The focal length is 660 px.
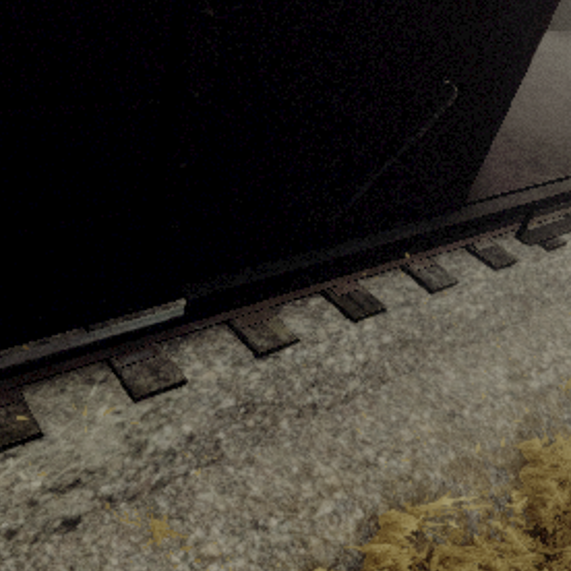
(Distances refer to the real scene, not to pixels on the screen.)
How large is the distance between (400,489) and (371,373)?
103 centimetres

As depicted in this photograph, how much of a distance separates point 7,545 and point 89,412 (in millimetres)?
934

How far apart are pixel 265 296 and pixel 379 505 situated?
1.87 meters

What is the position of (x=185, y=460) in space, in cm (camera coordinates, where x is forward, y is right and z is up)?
(422, -66, -113)

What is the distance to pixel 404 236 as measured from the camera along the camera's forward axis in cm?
438

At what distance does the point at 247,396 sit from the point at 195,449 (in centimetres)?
58

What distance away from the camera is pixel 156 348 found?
4.72 meters

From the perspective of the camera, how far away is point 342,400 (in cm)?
505

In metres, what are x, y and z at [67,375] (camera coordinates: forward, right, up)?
(4.38, -1.47, -0.61)

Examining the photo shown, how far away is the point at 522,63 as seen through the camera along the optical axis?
419cm

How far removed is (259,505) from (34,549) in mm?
1347

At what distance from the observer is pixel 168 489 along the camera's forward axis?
4.07 meters

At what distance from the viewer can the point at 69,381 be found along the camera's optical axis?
171 inches

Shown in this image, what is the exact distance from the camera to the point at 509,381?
575 cm

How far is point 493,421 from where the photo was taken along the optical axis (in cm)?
533

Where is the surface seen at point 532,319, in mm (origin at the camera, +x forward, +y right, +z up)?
(6631, 2426, -351)

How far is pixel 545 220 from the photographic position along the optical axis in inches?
314
